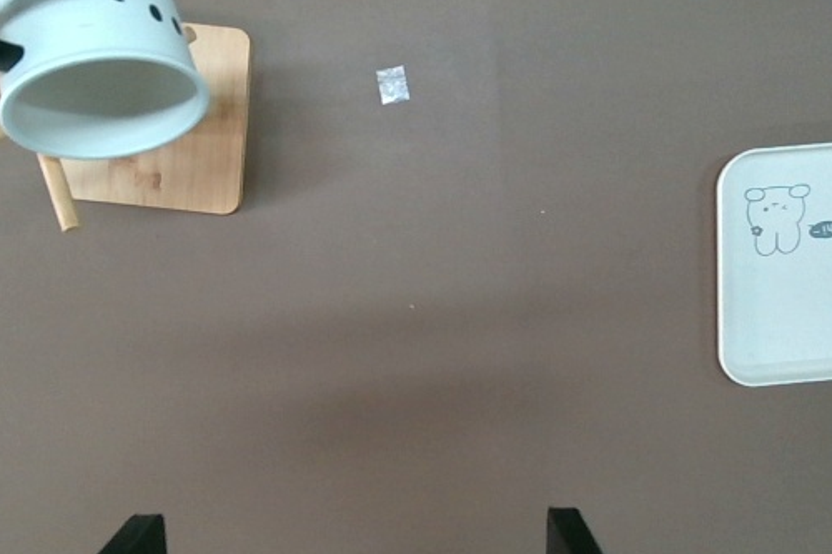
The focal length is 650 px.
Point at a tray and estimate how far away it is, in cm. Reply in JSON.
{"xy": [822, 223], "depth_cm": 58.3}
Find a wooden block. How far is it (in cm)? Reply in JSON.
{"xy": [193, 173], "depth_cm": 57.0}
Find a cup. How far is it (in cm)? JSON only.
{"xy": [87, 49], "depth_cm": 27.5}
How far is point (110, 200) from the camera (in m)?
0.574
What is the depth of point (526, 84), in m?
0.565
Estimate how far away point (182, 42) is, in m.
0.312
